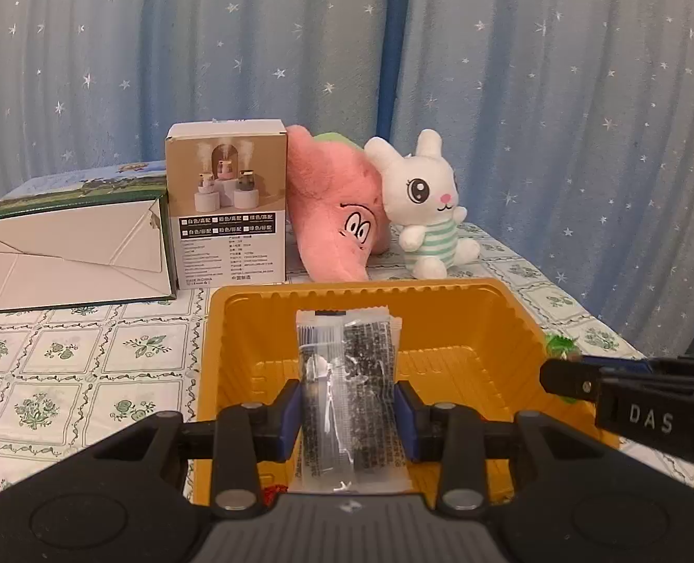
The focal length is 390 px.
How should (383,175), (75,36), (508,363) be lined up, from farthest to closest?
1. (75,36)
2. (383,175)
3. (508,363)

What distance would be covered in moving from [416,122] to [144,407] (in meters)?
0.571

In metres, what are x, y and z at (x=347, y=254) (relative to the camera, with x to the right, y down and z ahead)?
(0.001, -0.029, 0.426)

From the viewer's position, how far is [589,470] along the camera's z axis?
0.059m

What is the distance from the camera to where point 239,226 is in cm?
42.3

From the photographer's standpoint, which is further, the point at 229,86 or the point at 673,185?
the point at 673,185

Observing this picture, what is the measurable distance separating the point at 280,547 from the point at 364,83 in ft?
2.045

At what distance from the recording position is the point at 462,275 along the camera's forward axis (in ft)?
1.701

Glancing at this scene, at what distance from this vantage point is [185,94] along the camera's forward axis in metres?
0.619

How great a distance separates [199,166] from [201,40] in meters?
0.359

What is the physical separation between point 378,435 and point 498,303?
251 mm

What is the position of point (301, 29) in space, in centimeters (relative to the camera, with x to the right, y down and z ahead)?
(-7.6, -42.6, 55.3)

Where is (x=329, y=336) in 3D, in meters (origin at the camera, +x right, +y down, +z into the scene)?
(-0.007, 0.023, 0.160)

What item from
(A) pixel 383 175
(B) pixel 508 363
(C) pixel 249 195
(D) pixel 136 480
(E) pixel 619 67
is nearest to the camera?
(D) pixel 136 480

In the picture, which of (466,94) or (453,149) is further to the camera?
(453,149)

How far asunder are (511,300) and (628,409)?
24.6 centimetres

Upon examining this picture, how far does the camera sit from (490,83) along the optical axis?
602mm

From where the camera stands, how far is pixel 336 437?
13.6 centimetres

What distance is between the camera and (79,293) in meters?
0.374

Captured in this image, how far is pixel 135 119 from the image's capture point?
625mm

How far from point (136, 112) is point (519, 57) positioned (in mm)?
740

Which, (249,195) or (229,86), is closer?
(249,195)

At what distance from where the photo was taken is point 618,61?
0.550m
